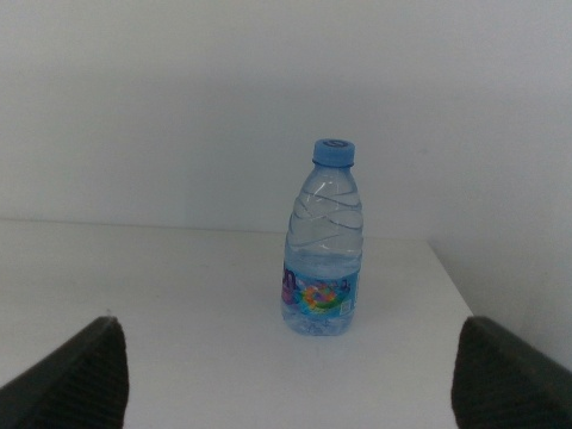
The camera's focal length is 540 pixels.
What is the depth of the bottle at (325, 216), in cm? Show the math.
Actual size ≈ 16.5 cm
Endpoints: (317, 334), (331, 140)
Apparent size = sqrt((331 - 317)^2 + (334 - 140)^2) = 195 px
Distance = focal length * actual size / apparent size = 540 * 16.5 / 195 = 45.7 cm
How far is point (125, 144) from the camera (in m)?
0.62
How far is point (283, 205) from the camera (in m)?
0.65
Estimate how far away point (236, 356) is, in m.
0.45
